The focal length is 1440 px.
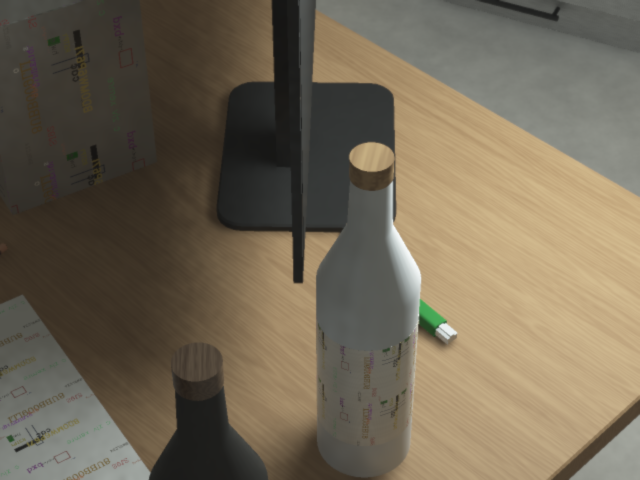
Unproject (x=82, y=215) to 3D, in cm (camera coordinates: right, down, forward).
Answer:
(-22.5, -2.3, 136.1)

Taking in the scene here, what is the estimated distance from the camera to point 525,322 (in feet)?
4.133

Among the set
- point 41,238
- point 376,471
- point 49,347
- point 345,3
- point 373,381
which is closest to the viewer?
point 373,381

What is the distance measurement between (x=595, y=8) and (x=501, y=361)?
4.458 feet

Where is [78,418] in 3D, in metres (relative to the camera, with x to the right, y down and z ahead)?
(-0.199, 0.147, 1.183)

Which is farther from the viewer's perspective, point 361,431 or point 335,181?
point 335,181

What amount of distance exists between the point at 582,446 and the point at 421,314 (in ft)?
0.600

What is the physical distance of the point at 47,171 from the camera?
1.350 m

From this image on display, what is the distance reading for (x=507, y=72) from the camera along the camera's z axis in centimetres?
251.1

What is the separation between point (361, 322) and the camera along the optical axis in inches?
39.98

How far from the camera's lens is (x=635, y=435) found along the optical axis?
193.0 centimetres

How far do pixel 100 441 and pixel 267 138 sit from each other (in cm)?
39.3

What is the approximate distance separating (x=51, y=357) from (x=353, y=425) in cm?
29.2

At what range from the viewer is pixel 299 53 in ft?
3.296

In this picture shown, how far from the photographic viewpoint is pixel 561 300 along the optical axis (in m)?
1.279

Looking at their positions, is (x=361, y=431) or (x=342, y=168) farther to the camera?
(x=342, y=168)

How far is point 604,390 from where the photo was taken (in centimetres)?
120.3
